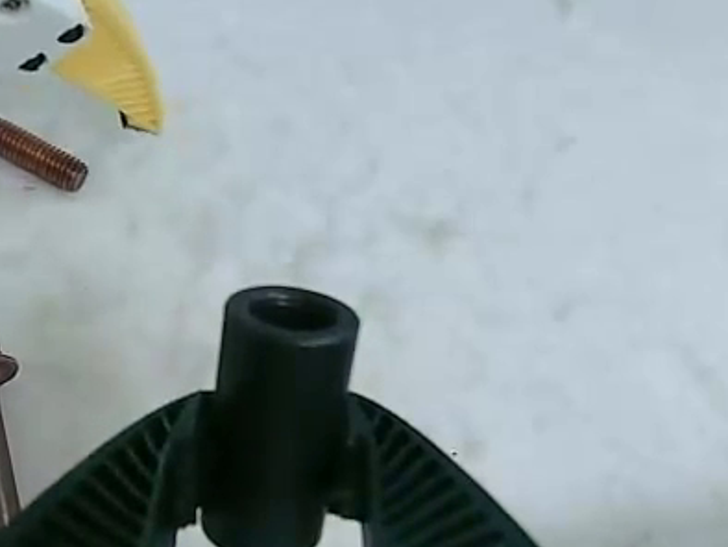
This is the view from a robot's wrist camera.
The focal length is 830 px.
Between the spot at (x=366, y=182) and the black sleeve at (x=287, y=357), the distance is one hundred forty-eight millimetres.
Between the spot at (x=512, y=468) and the spot at (x=133, y=182), the distance is one hundred thirty-three millimetres.
Between the spot at (x=723, y=235) and the spot at (x=119, y=499), the distance is two hundred forty millimetres.
Between the spot at (x=37, y=193) and the spot at (x=102, y=509), the distance is one hundred fifty-four millimetres.
